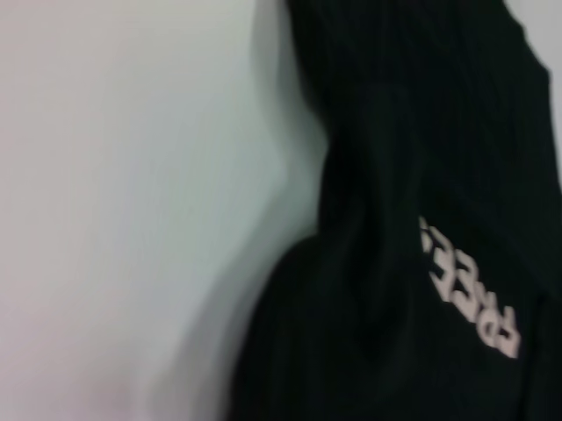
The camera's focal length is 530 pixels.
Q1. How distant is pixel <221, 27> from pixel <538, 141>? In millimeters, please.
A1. 508

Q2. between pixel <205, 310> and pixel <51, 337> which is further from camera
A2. pixel <205, 310>

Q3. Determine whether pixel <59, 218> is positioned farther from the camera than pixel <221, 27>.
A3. no

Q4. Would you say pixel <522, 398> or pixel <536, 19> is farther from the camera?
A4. pixel <536, 19>

